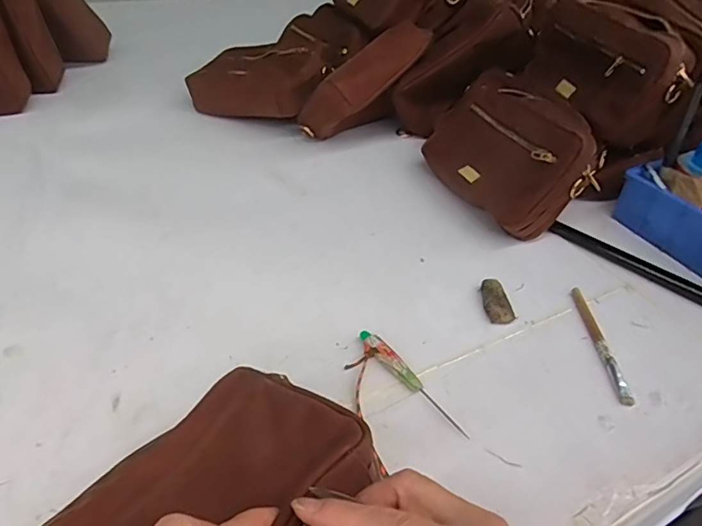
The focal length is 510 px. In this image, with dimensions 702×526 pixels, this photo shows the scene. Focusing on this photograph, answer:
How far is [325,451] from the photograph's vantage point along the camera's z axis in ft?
0.919

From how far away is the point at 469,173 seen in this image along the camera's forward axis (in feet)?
1.939

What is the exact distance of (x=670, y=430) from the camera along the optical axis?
388 mm

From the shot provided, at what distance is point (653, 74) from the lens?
54.8cm

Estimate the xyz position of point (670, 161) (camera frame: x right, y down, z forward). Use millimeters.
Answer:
(367, -116, 586)

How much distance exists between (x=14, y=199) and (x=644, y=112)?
0.704 m

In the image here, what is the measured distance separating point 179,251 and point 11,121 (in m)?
0.405

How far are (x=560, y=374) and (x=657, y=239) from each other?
26.4 centimetres

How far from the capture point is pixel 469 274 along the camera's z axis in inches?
20.29

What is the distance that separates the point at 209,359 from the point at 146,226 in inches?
7.78

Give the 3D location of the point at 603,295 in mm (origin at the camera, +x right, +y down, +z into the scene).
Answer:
(250, 32, 506)

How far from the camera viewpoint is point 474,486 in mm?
346

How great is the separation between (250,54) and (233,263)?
0.411 meters

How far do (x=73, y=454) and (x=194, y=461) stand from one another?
0.384 ft

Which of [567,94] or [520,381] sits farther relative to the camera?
[567,94]

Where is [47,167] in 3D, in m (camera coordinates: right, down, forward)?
(-0.365, -0.115, 0.616)

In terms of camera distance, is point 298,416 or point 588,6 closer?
point 298,416

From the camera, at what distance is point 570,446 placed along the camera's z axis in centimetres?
37.2

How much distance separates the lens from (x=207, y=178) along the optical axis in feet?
2.025

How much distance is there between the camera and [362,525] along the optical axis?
0.229m

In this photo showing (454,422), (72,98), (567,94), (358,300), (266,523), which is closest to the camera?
(266,523)

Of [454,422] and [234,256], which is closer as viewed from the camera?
[454,422]

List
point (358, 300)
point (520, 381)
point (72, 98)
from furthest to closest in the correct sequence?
point (72, 98)
point (358, 300)
point (520, 381)
